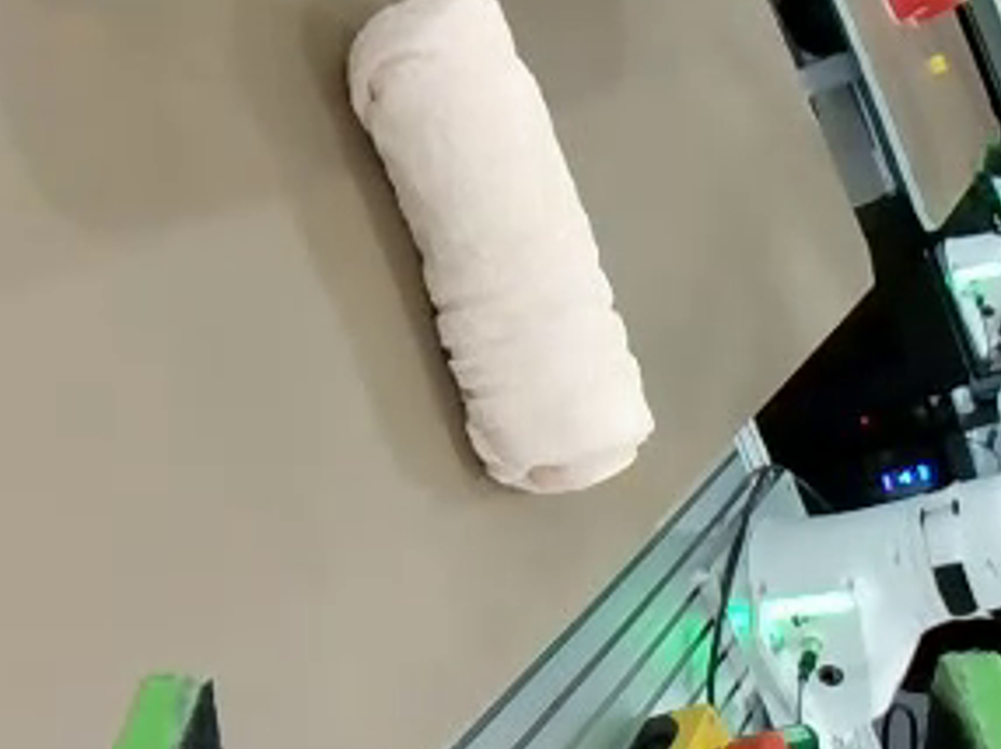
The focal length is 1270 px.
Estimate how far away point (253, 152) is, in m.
0.476
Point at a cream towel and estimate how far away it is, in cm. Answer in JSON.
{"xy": [446, 99], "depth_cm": 50.6}
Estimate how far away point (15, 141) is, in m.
0.378
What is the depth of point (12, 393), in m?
0.351
